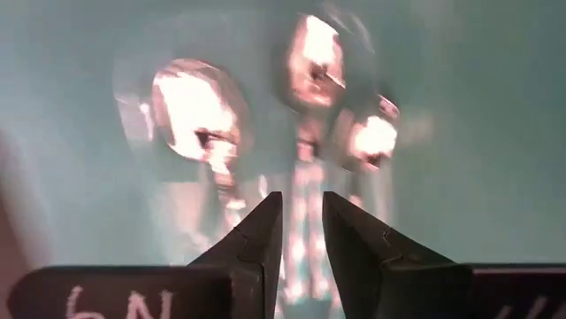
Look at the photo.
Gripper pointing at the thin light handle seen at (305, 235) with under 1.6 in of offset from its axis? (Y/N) N
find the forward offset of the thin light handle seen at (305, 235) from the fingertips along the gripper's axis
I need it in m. Close to 0.064 m.
